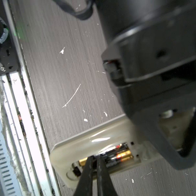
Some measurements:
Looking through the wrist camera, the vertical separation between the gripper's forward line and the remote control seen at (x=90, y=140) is 0.7 inches up.
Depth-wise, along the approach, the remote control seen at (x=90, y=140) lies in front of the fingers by 0.2 inches.
